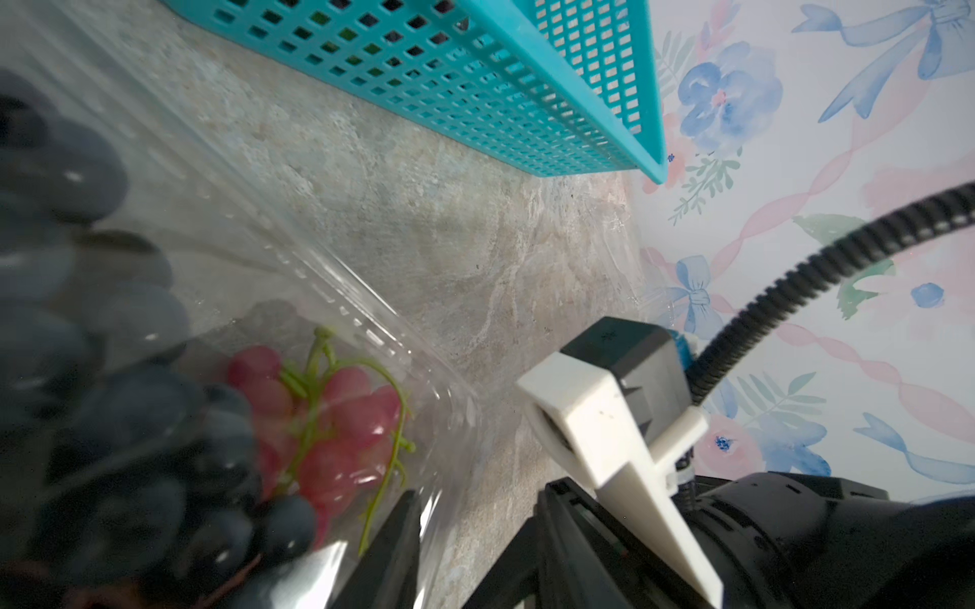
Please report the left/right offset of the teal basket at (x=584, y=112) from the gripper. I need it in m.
0.047 right
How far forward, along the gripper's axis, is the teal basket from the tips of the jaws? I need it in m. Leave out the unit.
0.113
